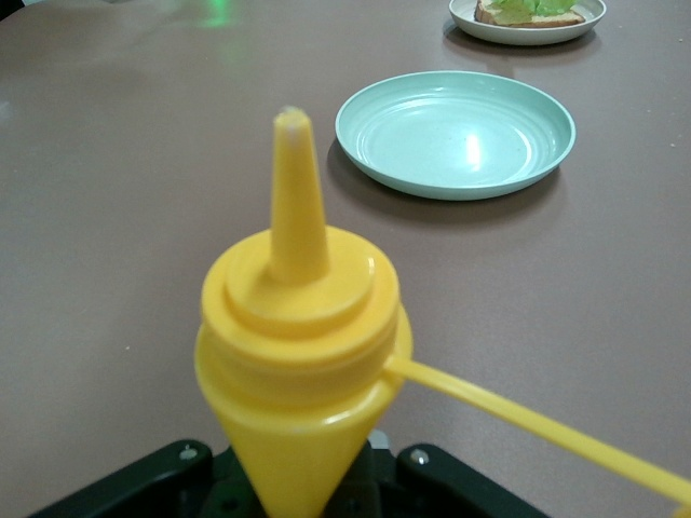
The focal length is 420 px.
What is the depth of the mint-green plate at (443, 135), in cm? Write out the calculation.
True span ≈ 19.2 cm
Edge pixels: (337, 135), (574, 135)
Span in the image = 574 − 337 = 237 px
Distance from the camera = focal length × true span ÷ span in the image = 420 × 19.2 ÷ 237 = 34.0 cm
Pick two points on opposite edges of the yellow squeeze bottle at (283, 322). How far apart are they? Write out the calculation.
True span ≈ 4.4 cm
Edge pixels: (197, 368), (391, 265)
Span in the image = √((391 − 197)² + (368 − 265)²) = 220 px
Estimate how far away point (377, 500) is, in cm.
8.9
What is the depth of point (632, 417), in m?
0.20
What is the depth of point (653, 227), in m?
0.29
